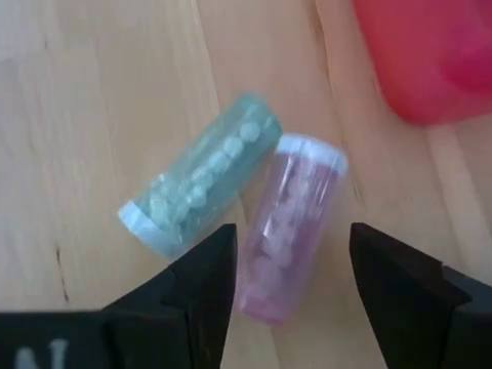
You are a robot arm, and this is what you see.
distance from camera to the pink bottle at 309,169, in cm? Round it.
11 centimetres
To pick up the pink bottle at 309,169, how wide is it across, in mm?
22 millimetres
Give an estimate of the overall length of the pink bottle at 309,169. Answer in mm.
63 millimetres
